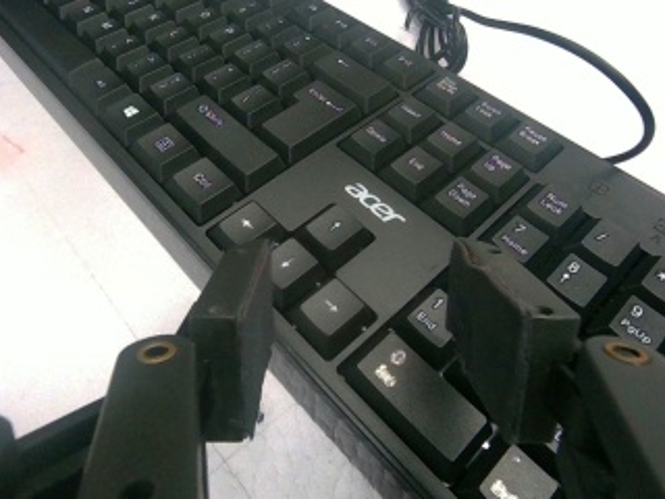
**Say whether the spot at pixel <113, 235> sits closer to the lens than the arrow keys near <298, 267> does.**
no

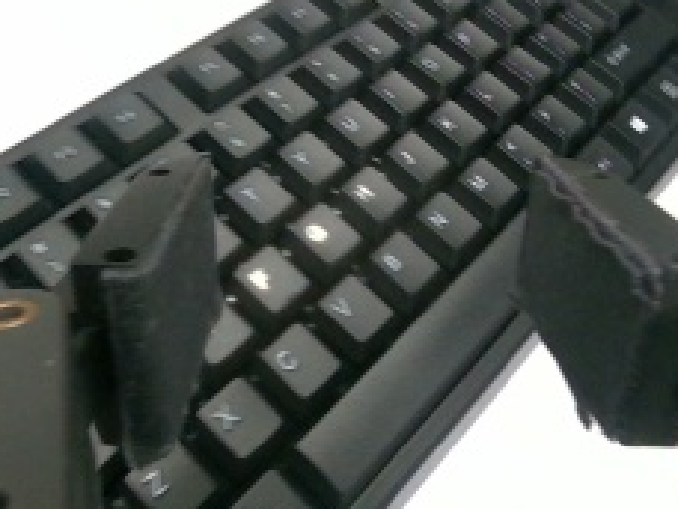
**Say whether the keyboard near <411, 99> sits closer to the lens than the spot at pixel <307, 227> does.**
no

